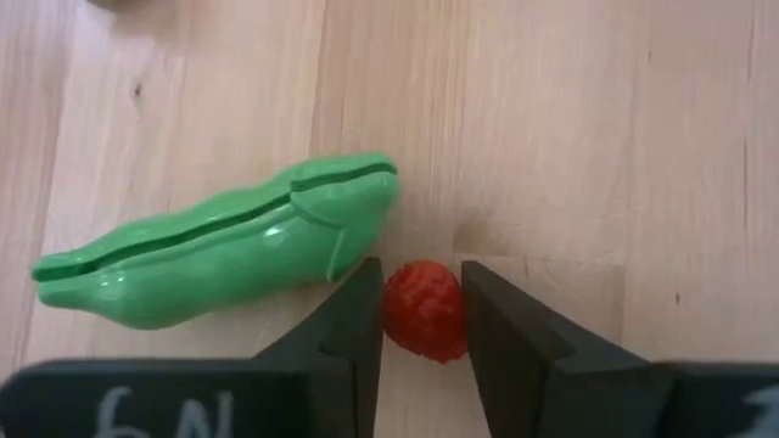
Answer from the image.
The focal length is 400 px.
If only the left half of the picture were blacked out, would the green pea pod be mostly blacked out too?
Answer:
Yes.
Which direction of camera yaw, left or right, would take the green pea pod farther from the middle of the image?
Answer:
Right.
